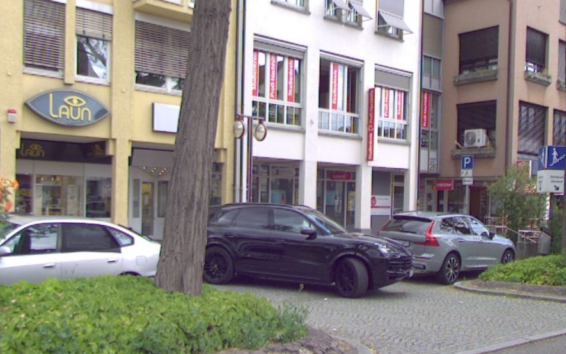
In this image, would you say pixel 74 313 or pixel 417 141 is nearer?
pixel 74 313

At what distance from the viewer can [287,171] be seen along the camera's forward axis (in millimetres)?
24555

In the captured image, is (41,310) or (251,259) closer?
(41,310)

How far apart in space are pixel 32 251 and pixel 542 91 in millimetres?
25947

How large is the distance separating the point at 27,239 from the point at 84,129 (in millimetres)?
8197

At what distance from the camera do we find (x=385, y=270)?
1203 centimetres

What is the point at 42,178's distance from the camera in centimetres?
2220

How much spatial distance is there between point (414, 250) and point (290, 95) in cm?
991

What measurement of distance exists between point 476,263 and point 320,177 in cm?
1243

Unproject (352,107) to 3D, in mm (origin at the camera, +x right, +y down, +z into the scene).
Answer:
(2874, -2709, 26335)

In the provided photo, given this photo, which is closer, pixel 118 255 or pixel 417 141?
pixel 118 255

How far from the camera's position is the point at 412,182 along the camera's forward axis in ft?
90.3

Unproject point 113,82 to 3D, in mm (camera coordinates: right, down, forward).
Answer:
(-4872, -2588, 18454)

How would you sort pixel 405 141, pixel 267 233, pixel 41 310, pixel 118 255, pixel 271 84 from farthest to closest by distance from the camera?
pixel 405 141, pixel 271 84, pixel 267 233, pixel 118 255, pixel 41 310

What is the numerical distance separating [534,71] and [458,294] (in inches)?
773

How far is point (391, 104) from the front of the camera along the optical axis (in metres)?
26.9

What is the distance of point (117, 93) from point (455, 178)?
804 inches

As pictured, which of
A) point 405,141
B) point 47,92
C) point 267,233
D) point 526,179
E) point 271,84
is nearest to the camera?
point 267,233

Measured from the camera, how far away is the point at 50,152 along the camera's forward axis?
19.6 m

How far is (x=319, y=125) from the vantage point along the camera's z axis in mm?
23795

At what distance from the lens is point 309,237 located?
40.8 ft

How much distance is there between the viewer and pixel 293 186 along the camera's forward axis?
26.6 meters

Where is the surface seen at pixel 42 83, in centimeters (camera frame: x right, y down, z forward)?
(-645, -239, 1721)
